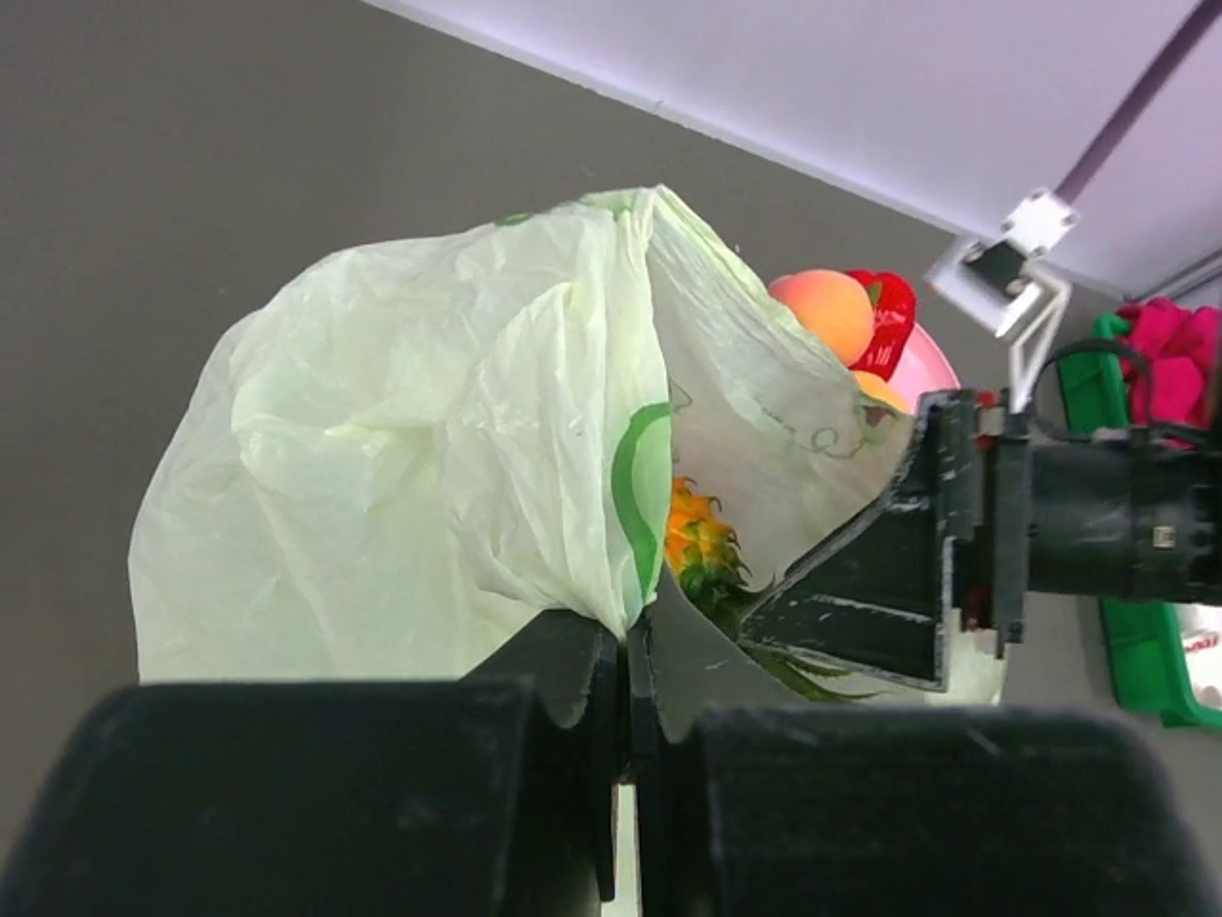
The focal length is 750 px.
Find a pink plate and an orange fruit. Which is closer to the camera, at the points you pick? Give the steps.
Pink plate: at (923, 371), depth ≈ 62.3 cm
Orange fruit: at (829, 304), depth ≈ 49.3 cm
Compare the depths: 49.3 < 62.3
Answer: orange fruit
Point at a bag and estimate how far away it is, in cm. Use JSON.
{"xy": [340, 459], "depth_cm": 17.7}
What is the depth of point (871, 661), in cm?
26.7
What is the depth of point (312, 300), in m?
0.181
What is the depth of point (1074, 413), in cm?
70.0
